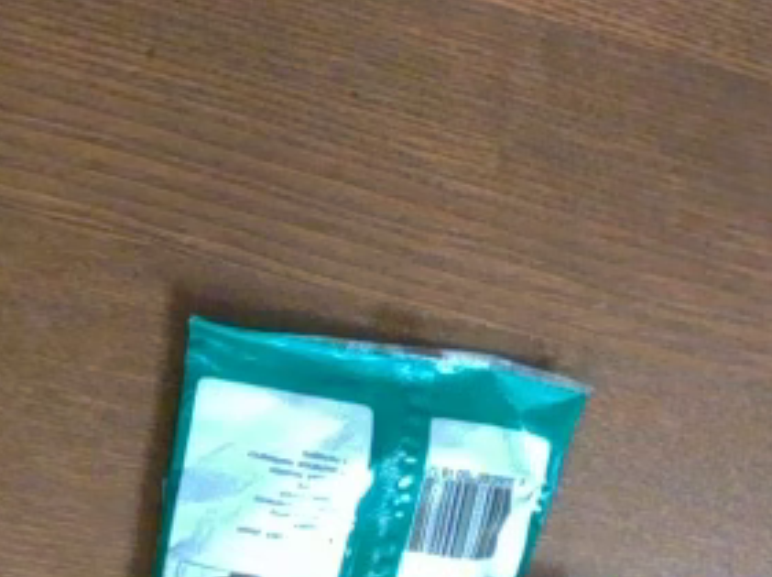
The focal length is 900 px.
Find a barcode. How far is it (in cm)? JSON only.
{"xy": [465, 501], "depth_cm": 30.9}
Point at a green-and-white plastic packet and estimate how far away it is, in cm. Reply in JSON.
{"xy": [361, 484], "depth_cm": 30.0}
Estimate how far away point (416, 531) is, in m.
0.307
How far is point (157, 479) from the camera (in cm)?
31.1
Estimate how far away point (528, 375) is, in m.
0.310
